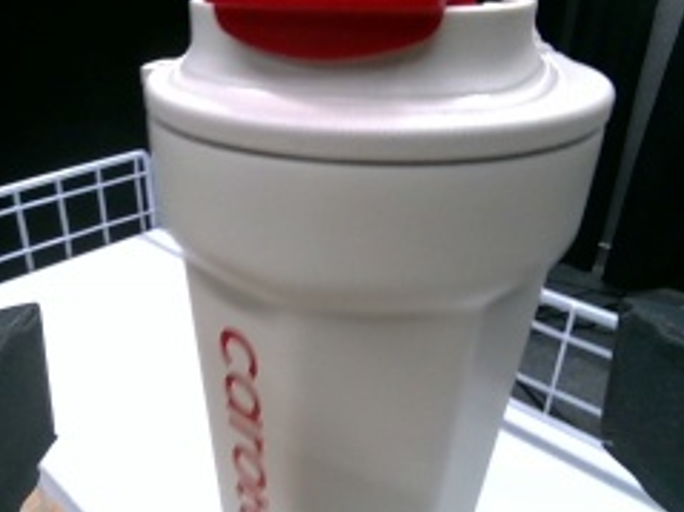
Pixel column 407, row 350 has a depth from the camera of 0.122 m.
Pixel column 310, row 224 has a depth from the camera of 0.107 m.
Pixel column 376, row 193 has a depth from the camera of 0.103 m.
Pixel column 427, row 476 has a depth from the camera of 0.142 m.
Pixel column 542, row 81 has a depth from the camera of 0.116 m.
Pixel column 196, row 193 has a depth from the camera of 0.115 m.
